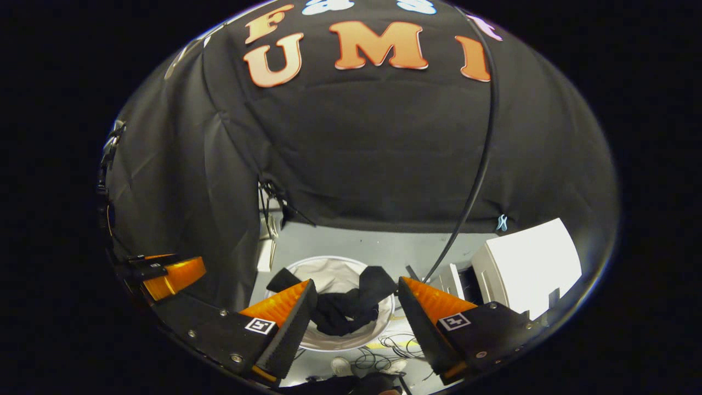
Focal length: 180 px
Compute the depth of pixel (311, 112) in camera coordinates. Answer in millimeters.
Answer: 659 mm
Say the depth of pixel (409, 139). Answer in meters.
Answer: 0.699 m
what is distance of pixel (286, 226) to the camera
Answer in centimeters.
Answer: 128.4 cm
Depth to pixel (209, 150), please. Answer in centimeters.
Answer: 66.7 cm
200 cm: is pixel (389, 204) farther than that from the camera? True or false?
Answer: false
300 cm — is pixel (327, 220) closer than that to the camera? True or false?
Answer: true
